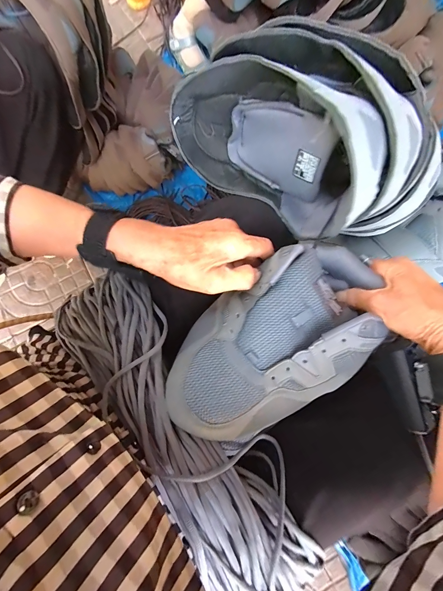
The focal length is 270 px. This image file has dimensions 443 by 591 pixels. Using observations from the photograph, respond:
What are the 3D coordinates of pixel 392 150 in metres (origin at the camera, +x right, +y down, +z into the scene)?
(0.152, -0.129, 0.240)

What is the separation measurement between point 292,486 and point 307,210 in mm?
302

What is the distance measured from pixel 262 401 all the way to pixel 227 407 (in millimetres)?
34

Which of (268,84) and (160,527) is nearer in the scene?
(160,527)

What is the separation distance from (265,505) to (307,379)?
0.406ft

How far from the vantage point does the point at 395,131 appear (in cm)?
23.1

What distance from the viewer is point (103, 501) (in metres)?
0.177

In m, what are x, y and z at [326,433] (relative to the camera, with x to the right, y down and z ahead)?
(0.111, 0.146, 0.289)

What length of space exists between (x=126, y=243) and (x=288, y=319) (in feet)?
0.524

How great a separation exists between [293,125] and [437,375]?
10.35 inches

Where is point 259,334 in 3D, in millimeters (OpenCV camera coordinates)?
(35, 36, 249)

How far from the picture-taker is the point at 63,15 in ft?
1.557

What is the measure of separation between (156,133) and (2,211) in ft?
1.893

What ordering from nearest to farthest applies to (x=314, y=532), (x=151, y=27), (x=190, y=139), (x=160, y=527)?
(x=160, y=527) < (x=314, y=532) < (x=190, y=139) < (x=151, y=27)

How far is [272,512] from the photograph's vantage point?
0.253 m

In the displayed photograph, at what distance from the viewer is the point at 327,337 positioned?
0.783 ft

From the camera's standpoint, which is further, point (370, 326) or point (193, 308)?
point (193, 308)

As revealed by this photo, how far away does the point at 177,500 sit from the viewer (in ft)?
0.798

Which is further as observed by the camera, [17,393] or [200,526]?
[200,526]

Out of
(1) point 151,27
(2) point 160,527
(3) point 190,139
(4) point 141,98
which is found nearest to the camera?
(2) point 160,527

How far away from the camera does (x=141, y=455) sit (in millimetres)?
251

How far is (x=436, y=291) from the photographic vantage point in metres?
0.220

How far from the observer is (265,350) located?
0.250 metres
